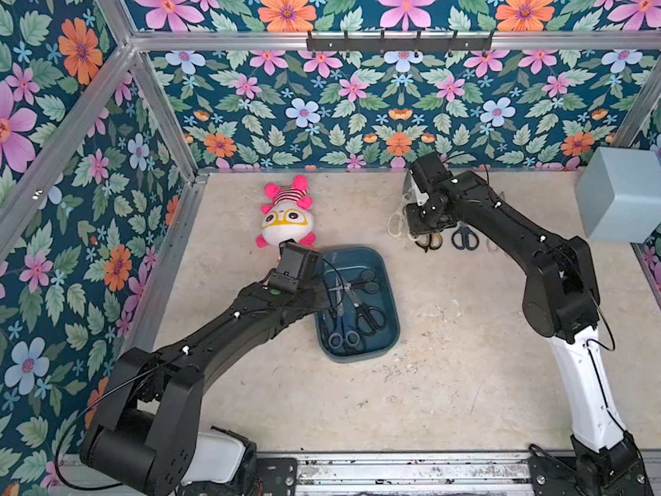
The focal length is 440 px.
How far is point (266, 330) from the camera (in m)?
0.612
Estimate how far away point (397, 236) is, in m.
0.987
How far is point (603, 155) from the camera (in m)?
1.043
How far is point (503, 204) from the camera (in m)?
0.696
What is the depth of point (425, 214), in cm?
87.8
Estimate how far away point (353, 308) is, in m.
0.954
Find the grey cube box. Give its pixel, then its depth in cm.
(623, 194), 96.7 cm
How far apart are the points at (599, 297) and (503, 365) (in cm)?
33.2
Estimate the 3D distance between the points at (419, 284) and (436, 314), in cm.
8.2
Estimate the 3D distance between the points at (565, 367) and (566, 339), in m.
0.065
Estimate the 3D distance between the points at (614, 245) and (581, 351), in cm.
55.8
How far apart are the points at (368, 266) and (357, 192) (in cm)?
26.4
